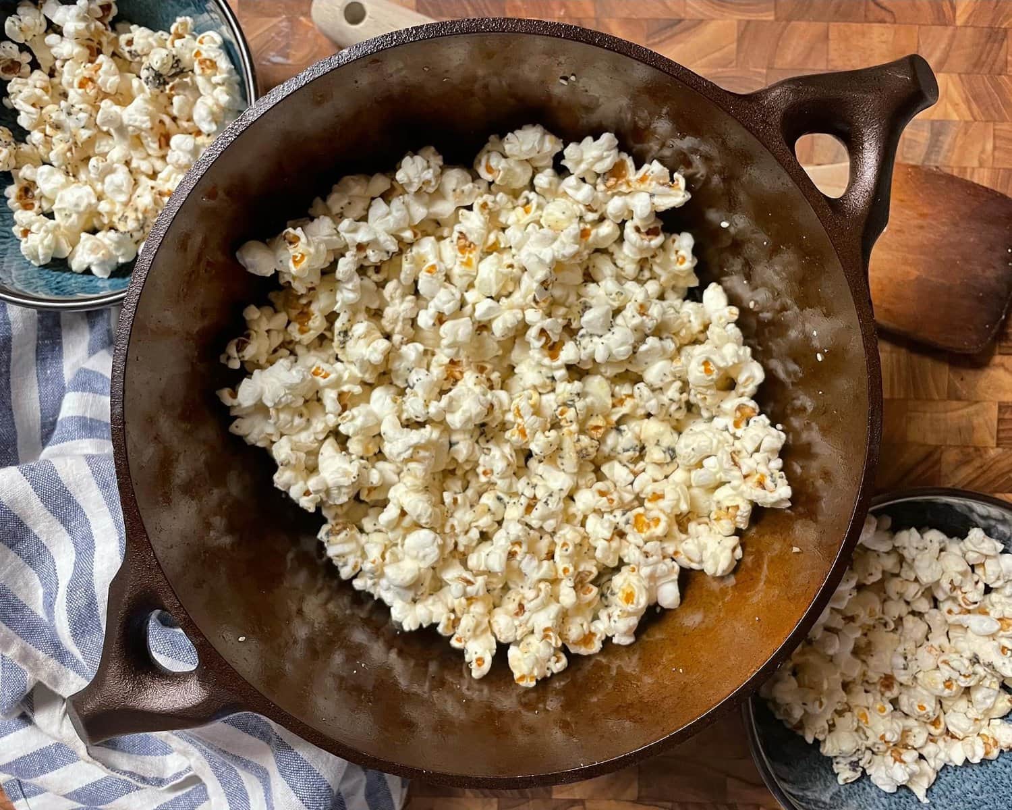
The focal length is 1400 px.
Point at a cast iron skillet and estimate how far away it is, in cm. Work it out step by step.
Pixel: (272, 542)
Edges: (84, 730), (922, 62)
Size in the image = √((922 - 84)² + (730 - 62)²) = 1072 px
Actual size ≈ 37.0 cm
Distance from the camera = focal length × actual size / size in the image = 1400 × 37.0 / 1072 = 48.3 cm
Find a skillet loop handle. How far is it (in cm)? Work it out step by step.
Pixel: (856, 127)
Edges: (848, 72), (866, 266)
Size in the image = √((866 - 848)² + (266 - 72)²) = 195 px
Actual size ≈ 6.4 cm
Distance from the camera = focal length × actual size / size in the image = 1400 × 6.4 / 195 = 45.9 cm
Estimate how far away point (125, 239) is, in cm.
53.5
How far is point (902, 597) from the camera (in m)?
0.551
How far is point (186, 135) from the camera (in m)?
0.533
